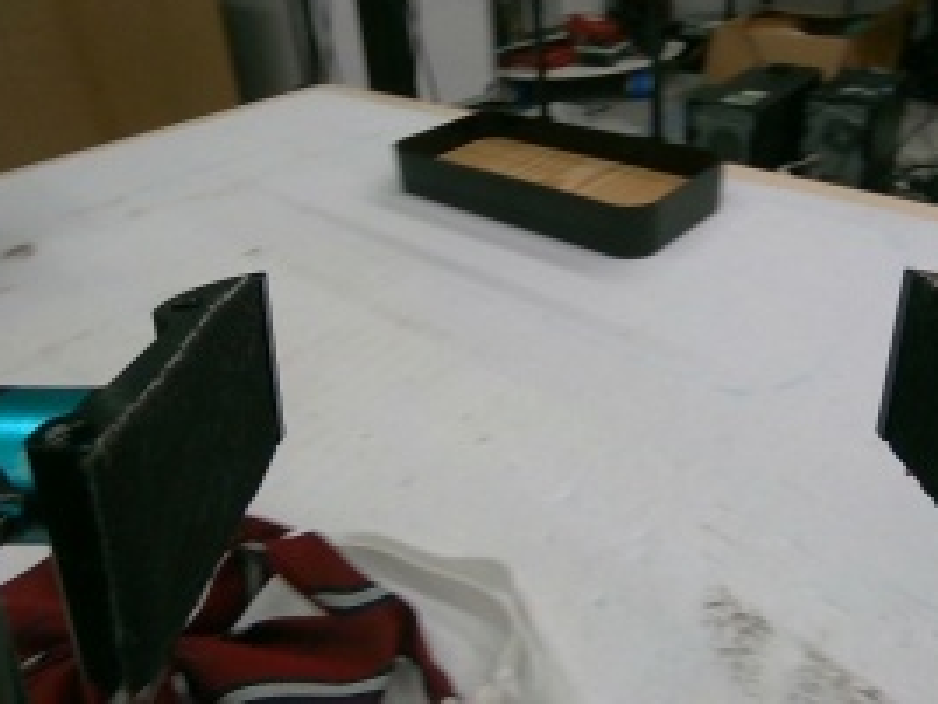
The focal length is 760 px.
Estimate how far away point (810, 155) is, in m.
1.801
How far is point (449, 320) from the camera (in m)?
0.354
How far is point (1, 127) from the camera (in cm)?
173.5
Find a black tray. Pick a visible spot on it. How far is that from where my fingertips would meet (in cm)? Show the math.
Where the fingertips would meet: pixel (560, 327), depth ≈ 11.2 cm
Black tray: pixel (628, 229), depth ≈ 38.7 cm
Forward = object depth − fingertip depth = 38.7 − 11.2 = 27.5 cm
Right of the fingertips ≈ 5.6 cm
Down from the fingertips ≈ -3.4 cm
Distance = √(forward² + right² + down²) = √(27.5² + 5.6² + (-3.4)²) = 28.3 cm
